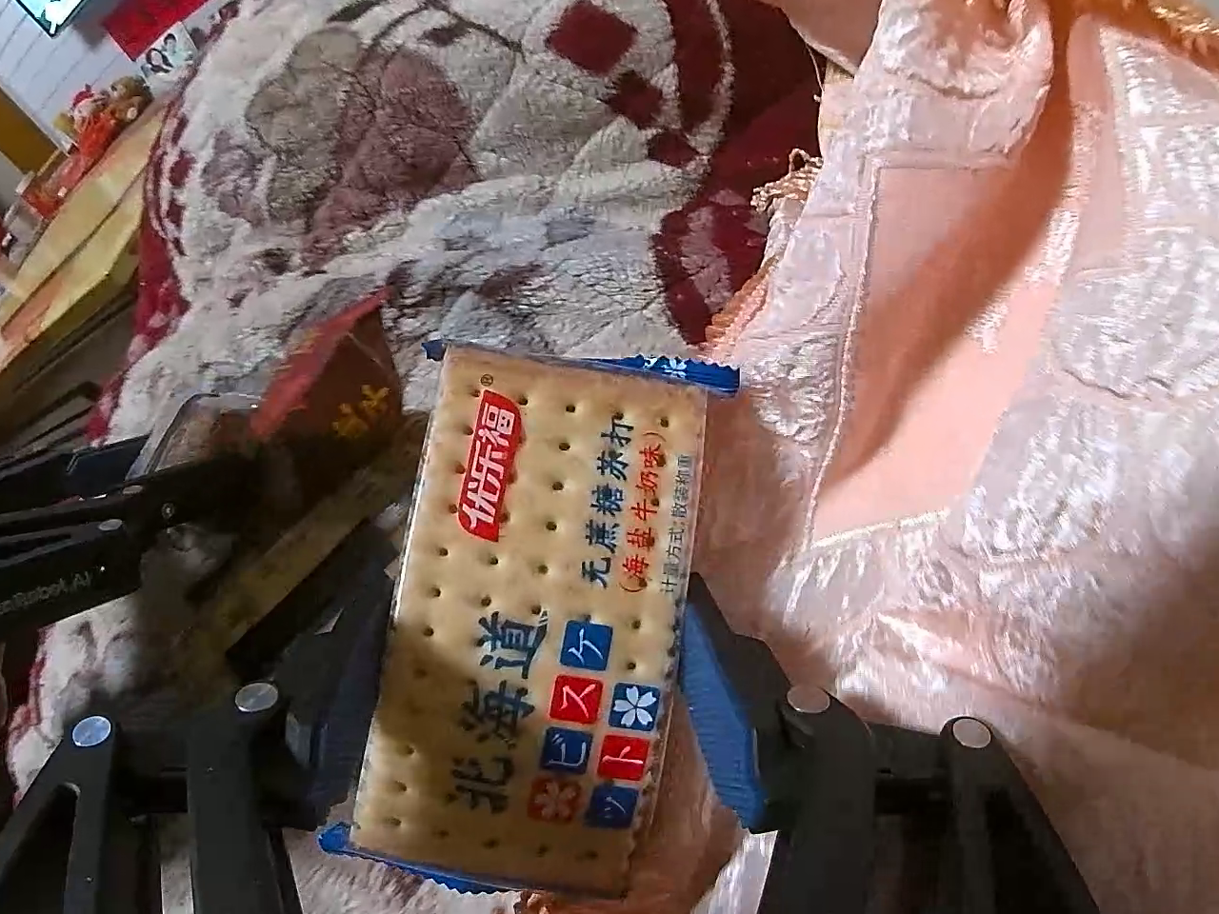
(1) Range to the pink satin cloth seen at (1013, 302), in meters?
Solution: The camera is 0.096 meters from the pink satin cloth seen at (1013, 302).
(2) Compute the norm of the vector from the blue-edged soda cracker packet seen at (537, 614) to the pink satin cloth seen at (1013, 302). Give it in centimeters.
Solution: Estimated: 12.6 centimeters.
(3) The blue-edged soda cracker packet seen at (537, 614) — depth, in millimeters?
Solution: Close to 103 millimeters.
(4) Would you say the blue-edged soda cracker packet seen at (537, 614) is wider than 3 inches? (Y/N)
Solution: N
